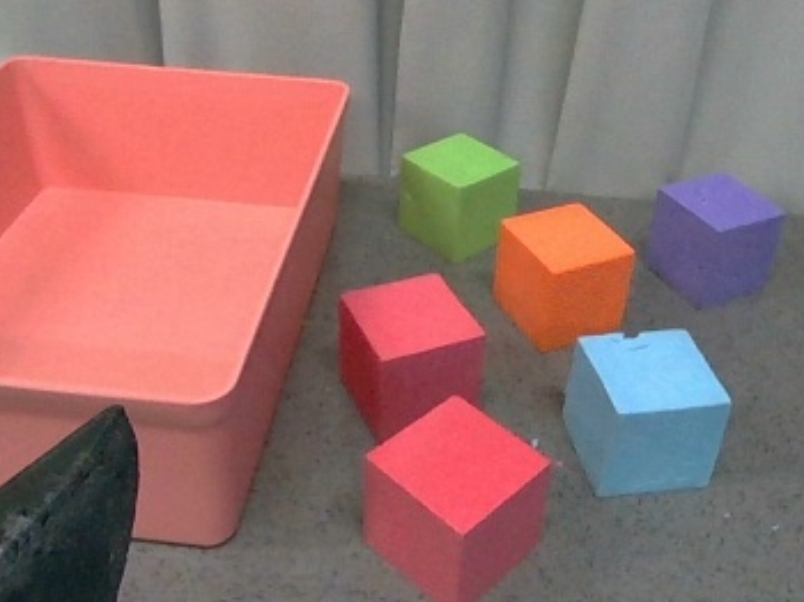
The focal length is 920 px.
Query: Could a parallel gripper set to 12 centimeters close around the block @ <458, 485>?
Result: Yes
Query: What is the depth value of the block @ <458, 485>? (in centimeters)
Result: 39.0 centimeters
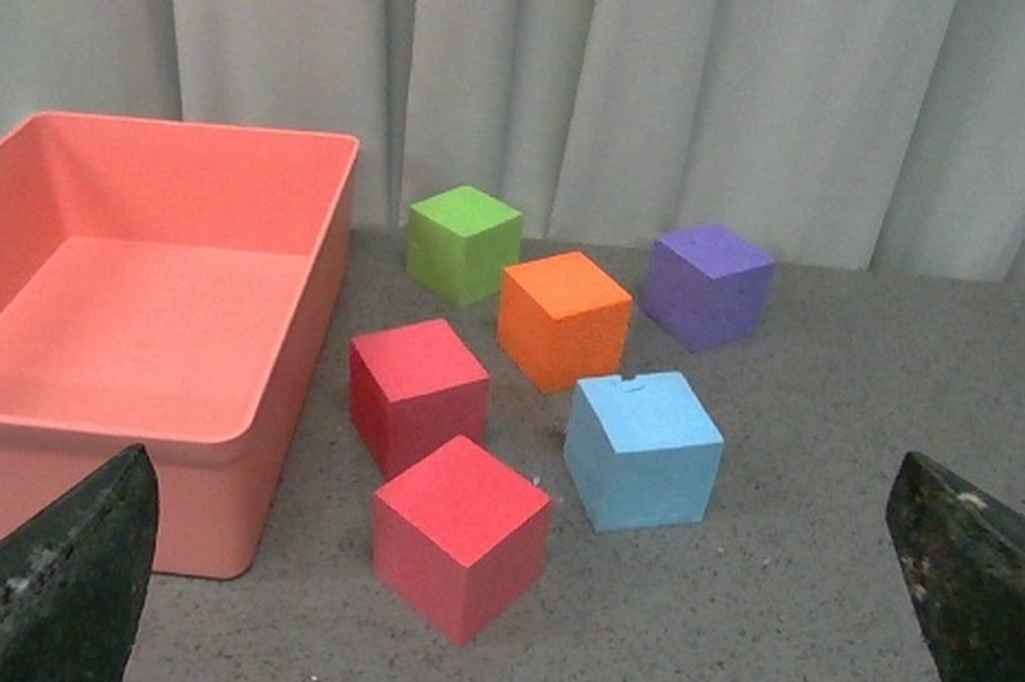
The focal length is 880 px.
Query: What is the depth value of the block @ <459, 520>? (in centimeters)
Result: 39.1 centimeters
